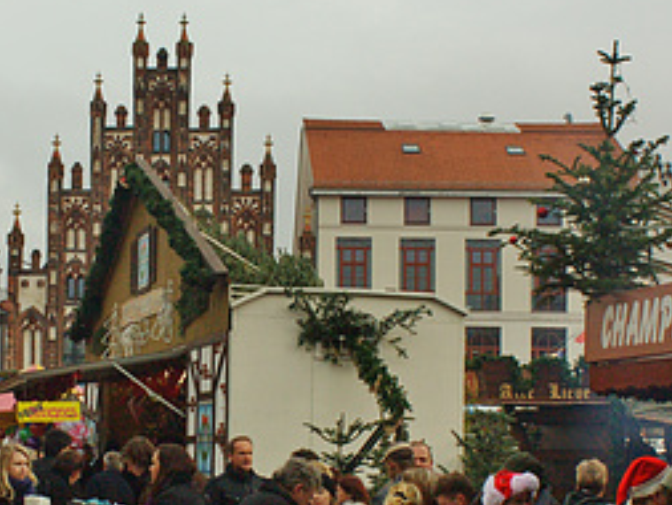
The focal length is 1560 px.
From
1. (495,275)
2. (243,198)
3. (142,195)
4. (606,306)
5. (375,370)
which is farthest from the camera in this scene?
(243,198)

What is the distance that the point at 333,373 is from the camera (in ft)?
70.5

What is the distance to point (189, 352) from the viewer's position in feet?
78.7

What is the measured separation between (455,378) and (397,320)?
1.16m

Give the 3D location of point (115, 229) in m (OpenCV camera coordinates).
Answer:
(-4.68, -0.49, 32.92)

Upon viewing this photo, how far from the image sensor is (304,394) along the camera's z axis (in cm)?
2132

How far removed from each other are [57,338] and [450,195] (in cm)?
2352

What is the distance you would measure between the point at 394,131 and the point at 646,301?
177 feet

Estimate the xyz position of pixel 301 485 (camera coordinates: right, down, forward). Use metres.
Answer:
(-0.19, 1.28, 8.56)

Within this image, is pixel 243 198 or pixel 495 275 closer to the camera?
pixel 495 275

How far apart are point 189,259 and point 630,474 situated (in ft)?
52.5

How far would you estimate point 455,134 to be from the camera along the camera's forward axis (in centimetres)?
6370

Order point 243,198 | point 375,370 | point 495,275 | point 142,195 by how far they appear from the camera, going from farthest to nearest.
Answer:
point 243,198 > point 495,275 > point 142,195 > point 375,370

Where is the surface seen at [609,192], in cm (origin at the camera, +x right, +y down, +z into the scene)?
(387, -84, 2289)

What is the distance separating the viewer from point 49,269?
75009 mm

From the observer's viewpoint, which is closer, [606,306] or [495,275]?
[606,306]

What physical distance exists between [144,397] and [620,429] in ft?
29.1

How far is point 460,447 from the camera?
2101 centimetres

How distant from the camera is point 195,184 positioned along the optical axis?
7591 centimetres

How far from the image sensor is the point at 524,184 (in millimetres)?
59934

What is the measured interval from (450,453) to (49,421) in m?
8.79

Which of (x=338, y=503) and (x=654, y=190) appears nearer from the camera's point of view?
(x=338, y=503)

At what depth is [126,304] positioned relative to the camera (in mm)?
31146
